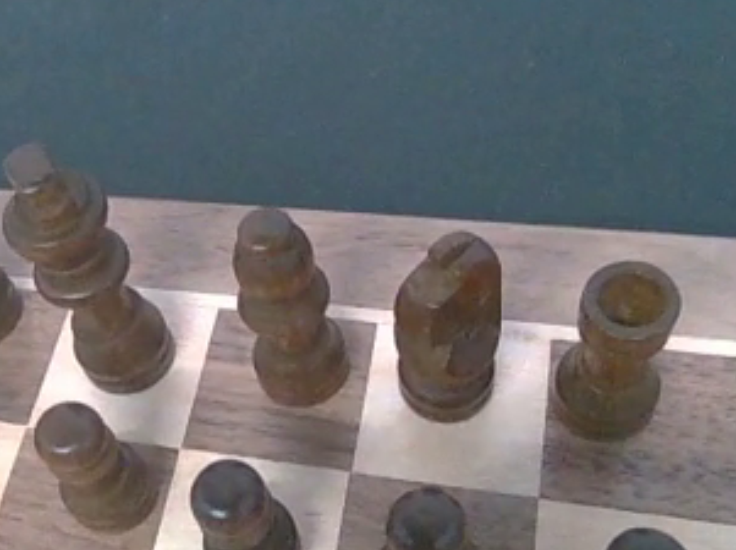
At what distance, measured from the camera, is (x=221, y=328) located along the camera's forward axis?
0.590 ft

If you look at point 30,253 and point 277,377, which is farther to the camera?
point 277,377

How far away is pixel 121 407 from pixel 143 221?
43 mm

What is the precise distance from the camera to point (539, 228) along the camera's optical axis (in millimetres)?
188

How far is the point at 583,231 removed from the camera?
0.613ft

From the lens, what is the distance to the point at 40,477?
16.5 centimetres

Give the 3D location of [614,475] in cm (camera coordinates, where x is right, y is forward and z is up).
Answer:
(3.9, 15.9, -3.2)

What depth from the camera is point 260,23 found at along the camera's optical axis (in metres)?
0.26

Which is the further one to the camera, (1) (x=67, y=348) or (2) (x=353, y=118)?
(2) (x=353, y=118)

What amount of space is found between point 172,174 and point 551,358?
0.11 meters

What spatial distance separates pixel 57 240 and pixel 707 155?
149 mm

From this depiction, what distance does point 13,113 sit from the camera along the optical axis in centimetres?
25.1

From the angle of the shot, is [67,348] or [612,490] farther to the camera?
[67,348]

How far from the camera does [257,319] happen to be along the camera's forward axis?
150 millimetres

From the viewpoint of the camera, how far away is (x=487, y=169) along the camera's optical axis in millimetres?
228

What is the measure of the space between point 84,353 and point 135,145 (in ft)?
0.29

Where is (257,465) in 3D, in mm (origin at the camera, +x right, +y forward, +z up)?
(-19, 164, -33)

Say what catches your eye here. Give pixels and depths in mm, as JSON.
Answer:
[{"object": "dark pawns", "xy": [245, 526], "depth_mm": 133}]
